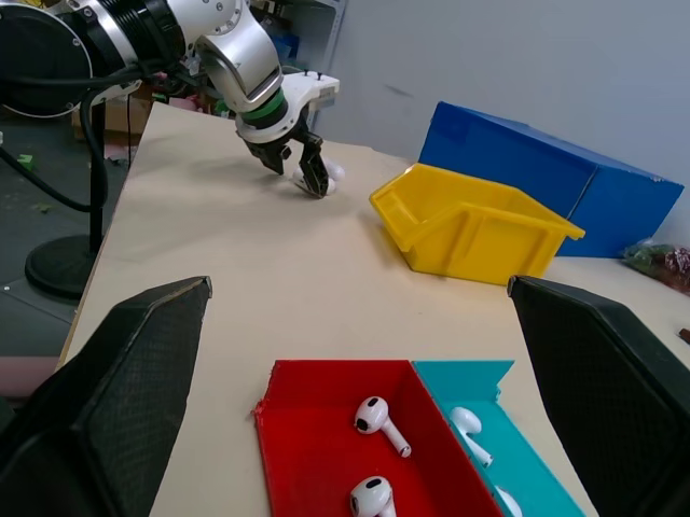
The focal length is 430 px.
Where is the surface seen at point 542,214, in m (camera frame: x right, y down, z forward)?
(0.232, -0.049, 0.477)

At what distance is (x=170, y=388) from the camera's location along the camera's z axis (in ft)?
0.252

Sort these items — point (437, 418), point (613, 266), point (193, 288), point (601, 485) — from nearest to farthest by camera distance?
1. point (601, 485)
2. point (193, 288)
3. point (437, 418)
4. point (613, 266)

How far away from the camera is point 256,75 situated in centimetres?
38.2

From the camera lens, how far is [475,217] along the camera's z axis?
40.2 cm

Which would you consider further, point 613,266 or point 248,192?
point 613,266

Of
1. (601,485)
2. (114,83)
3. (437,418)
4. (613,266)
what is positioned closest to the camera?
(601,485)

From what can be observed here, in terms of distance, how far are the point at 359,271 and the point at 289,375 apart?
0.612 feet

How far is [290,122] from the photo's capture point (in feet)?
1.448

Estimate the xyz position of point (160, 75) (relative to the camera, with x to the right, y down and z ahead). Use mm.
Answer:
(-153, -156, 358)

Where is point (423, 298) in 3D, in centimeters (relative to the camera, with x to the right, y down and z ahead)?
(7.6, 3.7, 38.2)

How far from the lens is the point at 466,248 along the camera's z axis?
1.383 ft

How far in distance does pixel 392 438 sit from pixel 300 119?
34.7cm

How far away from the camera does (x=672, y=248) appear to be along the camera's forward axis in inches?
25.71

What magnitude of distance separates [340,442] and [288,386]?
4.0cm

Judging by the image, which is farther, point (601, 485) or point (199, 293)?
point (199, 293)

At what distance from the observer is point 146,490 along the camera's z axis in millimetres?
66

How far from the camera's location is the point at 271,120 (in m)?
0.432

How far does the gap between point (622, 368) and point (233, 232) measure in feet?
1.182

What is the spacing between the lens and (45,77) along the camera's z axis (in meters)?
0.271

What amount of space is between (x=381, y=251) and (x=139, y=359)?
1.272 ft

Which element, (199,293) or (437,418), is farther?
(437,418)
